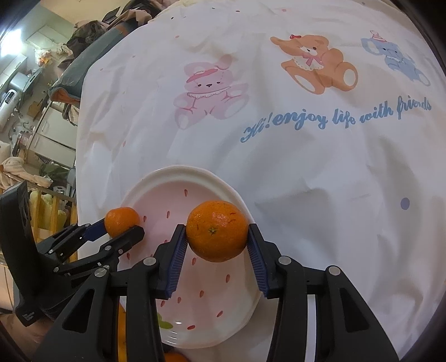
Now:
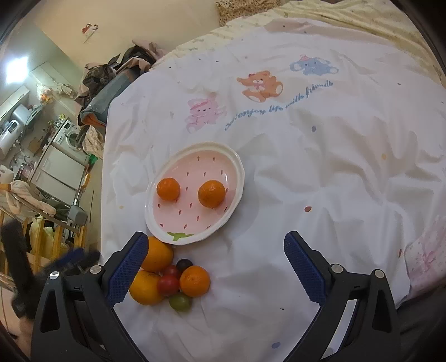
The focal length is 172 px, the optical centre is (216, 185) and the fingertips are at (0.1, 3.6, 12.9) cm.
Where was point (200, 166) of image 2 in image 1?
[188, 207]
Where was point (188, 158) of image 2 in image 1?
[168, 187]
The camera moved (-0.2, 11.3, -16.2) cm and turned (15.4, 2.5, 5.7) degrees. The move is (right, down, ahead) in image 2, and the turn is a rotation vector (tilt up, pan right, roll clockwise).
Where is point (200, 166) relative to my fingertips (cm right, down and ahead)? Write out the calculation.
Match in image 1: (188, 207)
Lens distortion: small
Corrected for the turn = (188, 207) rotated by (-15.4, -2.5, -5.7) degrees = (183, 261)
Shift in y = 261 - 166 = 95 px
Pixels from centre = 261 - 185 = 76 px
Depth = (focal length * move down - pixels from centre * move ahead) / shift = (172 * 11.3 - 76 * (-16.2)) / 95 = (1943.6 - (-1231.2)) / 95 = 3174.8 / 95 = 33.4 cm
Right of the camera: about -3.0 cm
Down from the camera: about -3.8 cm
From the fingertips = (right, down, depth) - fingertips = (-3.0, -3.8, 33.4) - (0.1, 3.6, 12.9) = (-3.1, -7.4, 20.5) cm
If I closed now, would that point be between the fingertips? no
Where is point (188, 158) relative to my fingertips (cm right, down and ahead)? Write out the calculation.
Match in image 1: (168, 187)
Lens distortion: small
Corrected for the turn = (168, 187) rotated by (-15.4, -2.5, -5.7) degrees = (160, 240)
Shift in y = 240 - 158 = 82 px
Pixels from centre = 240 - 185 = 55 px
Depth = (focal length * move down - pixels from centre * move ahead) / shift = (172 * 11.3 - 55 * (-16.2)) / 82 = (1943.6 - (-891)) / 82 = 2834.6 / 82 = 34.6 cm
Right of the camera: about -5.7 cm
Down from the camera: about -5.6 cm
From the fingertips = (right, down, depth) - fingertips = (-5.7, -5.6, 34.6) - (0.1, 3.6, 12.9) = (-5.8, -9.2, 21.7) cm
If I closed now, would that point be between the fingertips? no
